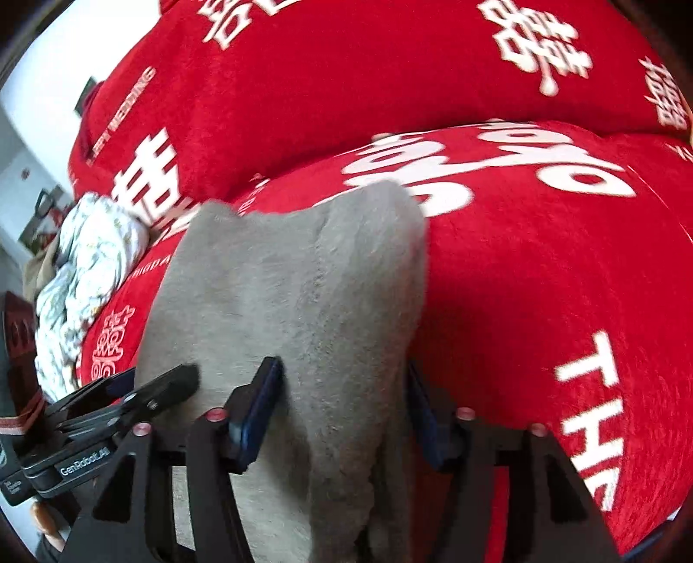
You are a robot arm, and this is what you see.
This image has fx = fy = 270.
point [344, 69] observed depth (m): 0.28
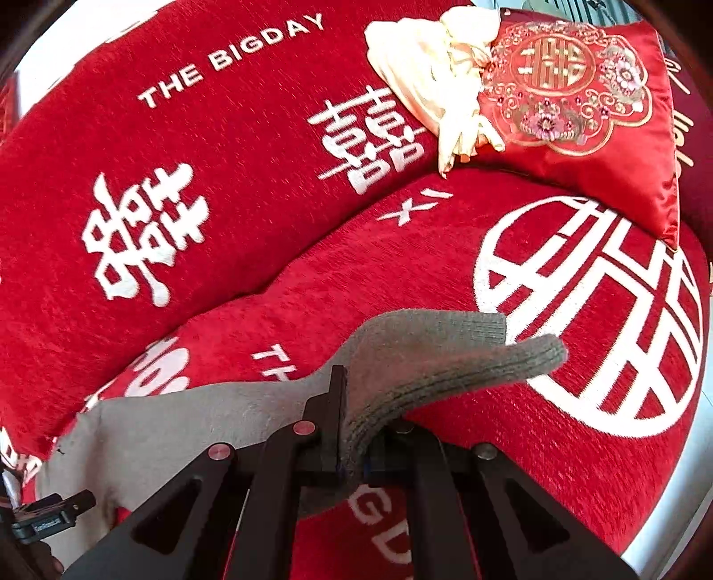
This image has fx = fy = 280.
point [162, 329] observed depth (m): 0.33
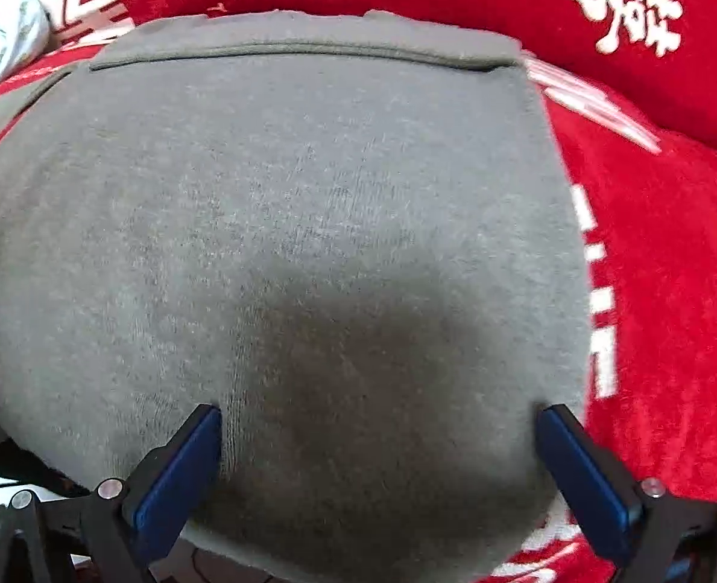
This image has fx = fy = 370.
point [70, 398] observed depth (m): 0.10
